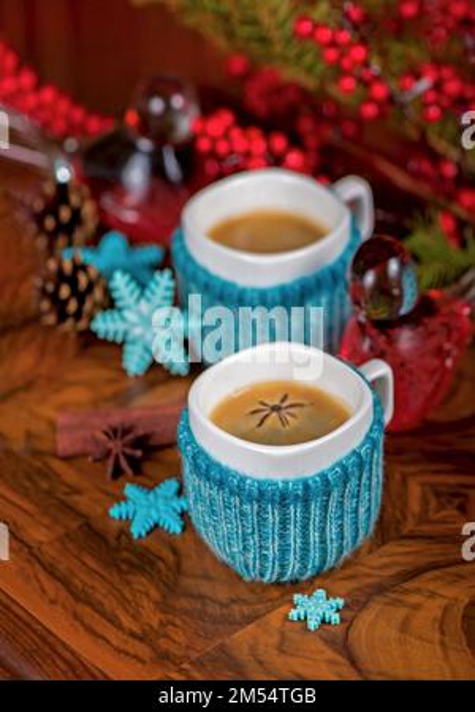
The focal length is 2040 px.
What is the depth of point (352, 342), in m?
0.99
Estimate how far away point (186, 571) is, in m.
0.92
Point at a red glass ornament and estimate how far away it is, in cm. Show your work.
Location: (148, 160)
Edges: (119, 228), (181, 81)
Span in pixels = sqrt((181 - 119)^2 + (228 - 81)^2) = 160 px
Real span: about 8.9 cm
Distance = focal length * real span / span in pixels = 2040 * 8.9 / 160 = 113.5 cm
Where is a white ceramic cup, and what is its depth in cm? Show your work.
Location: (287, 371)
Edges: (190, 420), (391, 394)
Span in pixels = sqrt((391 - 190)^2 + (420 - 394)^2) = 203 px
Real span: about 9.1 cm
Distance = focal length * real span / span in pixels = 2040 * 9.1 / 203 = 91.4 cm
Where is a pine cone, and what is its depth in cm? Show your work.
Location: (64, 215)
Edges: (51, 253), (75, 181)
Span in pixels = sqrt((75 - 51)^2 + (253 - 181)^2) = 76 px
Real span: about 4.1 cm
Distance = focal length * real span / span in pixels = 2040 * 4.1 / 76 = 110.1 cm
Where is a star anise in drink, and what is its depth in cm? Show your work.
Location: (277, 410)
Edges: (249, 413), (307, 404)
Span in pixels = sqrt((307 - 249)^2 + (413 - 404)^2) = 59 px
Real span: about 2.7 cm
Distance = focal length * real span / span in pixels = 2040 * 2.7 / 59 = 93.4 cm
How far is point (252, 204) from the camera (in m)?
1.06
